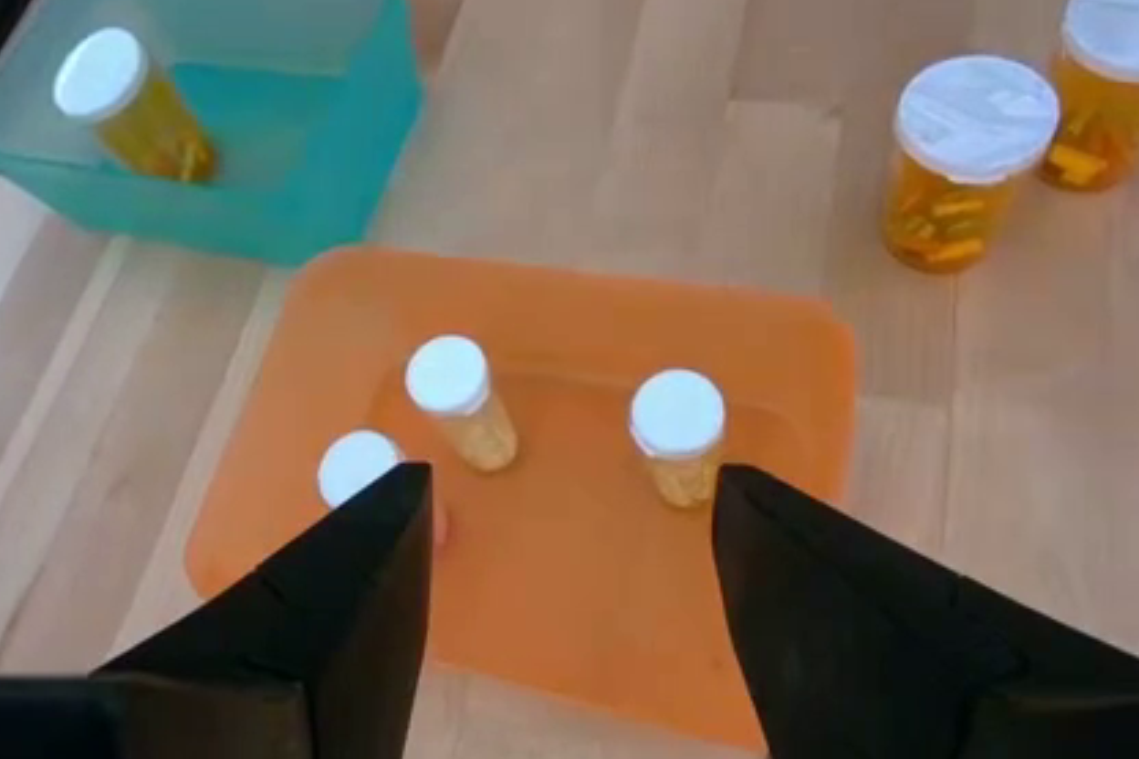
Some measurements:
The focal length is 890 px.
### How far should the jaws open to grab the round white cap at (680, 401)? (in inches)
1in.

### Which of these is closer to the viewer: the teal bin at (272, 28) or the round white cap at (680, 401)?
The round white cap.

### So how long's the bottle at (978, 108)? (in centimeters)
7cm.

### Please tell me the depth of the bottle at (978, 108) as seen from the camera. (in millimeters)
278mm.

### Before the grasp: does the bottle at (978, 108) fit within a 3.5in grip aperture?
Yes.

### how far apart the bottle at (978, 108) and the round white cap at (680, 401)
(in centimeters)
14cm.

